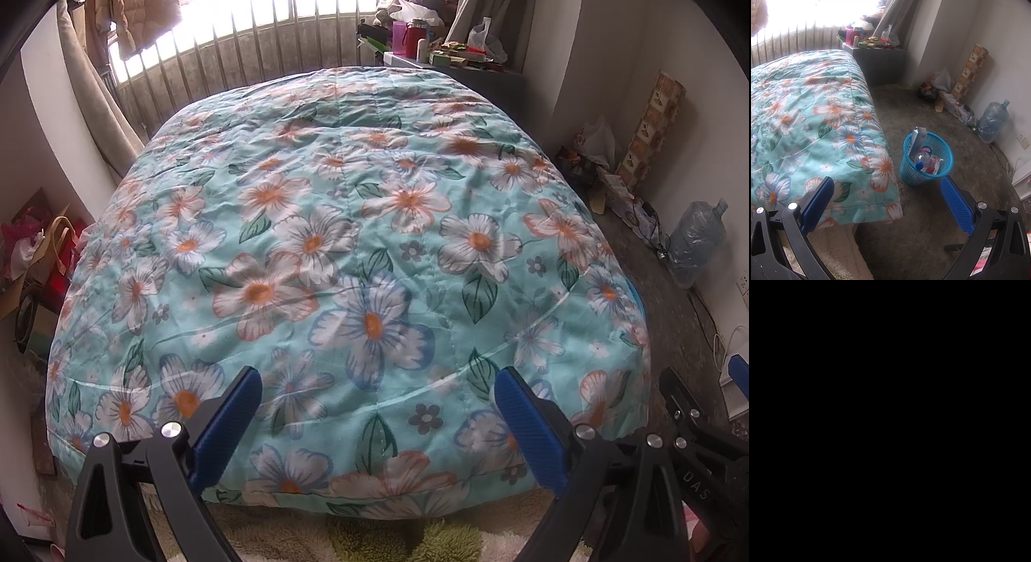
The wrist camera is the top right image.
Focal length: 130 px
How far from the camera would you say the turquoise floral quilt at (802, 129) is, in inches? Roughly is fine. 7 inches
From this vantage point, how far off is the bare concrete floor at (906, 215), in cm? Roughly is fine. 58 centimetres
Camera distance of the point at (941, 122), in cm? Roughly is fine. 111 centimetres
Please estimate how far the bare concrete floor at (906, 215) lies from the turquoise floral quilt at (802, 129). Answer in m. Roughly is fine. 0.60 metres
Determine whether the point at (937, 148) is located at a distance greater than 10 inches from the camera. Yes
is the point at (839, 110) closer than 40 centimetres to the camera Yes
